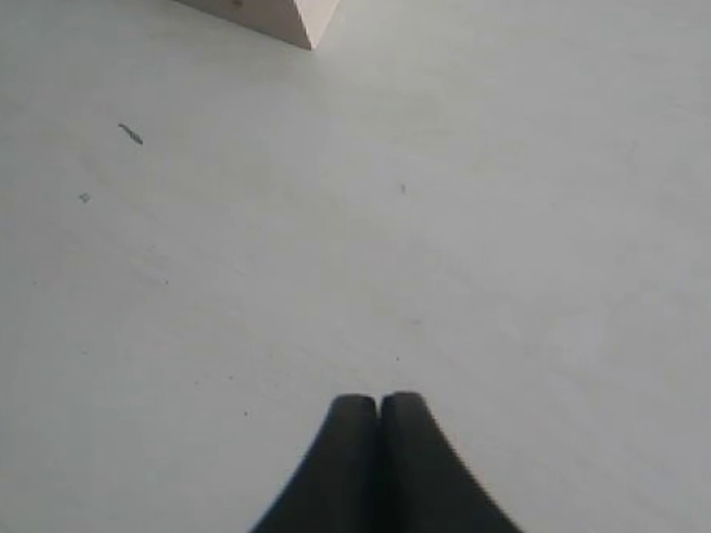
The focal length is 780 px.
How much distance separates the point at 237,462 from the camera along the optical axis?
295mm

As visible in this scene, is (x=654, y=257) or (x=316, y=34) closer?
(x=654, y=257)

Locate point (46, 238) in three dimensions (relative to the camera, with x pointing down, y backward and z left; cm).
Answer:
(-1.2, -32.5, 12.6)

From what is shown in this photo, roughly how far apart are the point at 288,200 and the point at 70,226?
0.298 feet

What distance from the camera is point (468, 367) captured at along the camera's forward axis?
0.291 m

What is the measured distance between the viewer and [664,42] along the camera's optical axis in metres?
0.307

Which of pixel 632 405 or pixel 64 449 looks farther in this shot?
pixel 64 449

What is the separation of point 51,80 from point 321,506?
30.4 cm

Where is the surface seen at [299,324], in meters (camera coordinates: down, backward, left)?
(0.022, -0.303, 0.022)

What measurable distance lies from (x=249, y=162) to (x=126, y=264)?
64 mm

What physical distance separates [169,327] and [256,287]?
3.8 centimetres

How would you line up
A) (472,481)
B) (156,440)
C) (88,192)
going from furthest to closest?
(88,192) → (156,440) → (472,481)

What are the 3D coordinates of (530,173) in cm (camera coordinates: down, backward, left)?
(-3.6, -30.3, -6.8)

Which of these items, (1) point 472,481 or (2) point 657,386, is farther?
(2) point 657,386

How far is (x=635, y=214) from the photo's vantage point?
0.966 feet

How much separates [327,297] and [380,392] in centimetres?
4.2

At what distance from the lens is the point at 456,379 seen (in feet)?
0.954

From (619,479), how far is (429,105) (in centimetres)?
15.8

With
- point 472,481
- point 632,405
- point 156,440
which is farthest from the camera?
point 156,440

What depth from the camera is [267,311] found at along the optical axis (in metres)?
0.306

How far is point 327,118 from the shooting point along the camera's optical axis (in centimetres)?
31.9

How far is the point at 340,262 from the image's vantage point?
306 millimetres

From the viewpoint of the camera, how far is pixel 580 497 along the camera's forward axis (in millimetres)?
277
